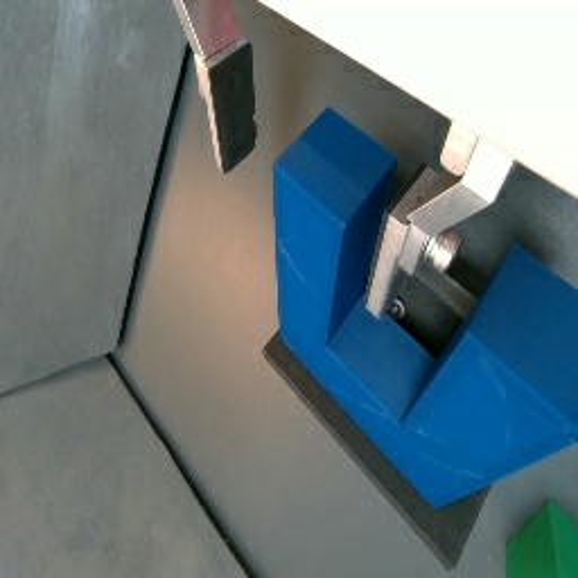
depth to the point at [242, 260] (m) = 0.249
depth to the point at [382, 330] (m) = 0.162
depth to the point at [86, 330] (m) = 0.321
